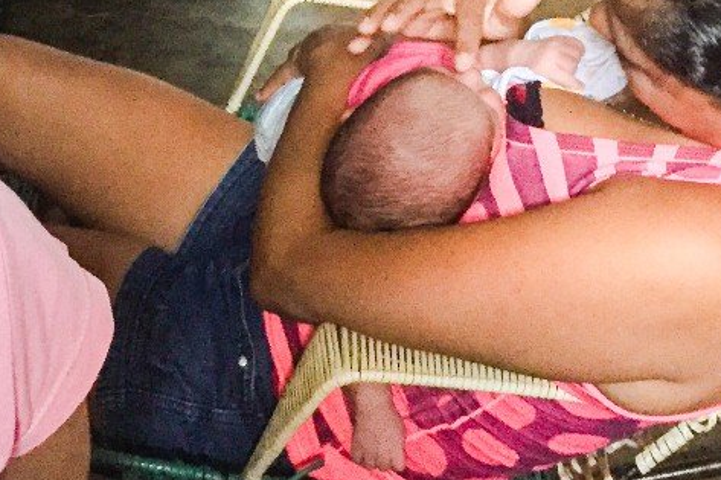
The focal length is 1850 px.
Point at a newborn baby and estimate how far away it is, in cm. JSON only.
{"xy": [427, 157], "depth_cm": 122.8}
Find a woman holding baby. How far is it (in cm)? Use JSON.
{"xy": [580, 192], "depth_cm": 120.6}
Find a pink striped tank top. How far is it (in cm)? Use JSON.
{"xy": [580, 407], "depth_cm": 120.9}
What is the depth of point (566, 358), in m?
1.151
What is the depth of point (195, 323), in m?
1.388
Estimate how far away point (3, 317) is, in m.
0.906
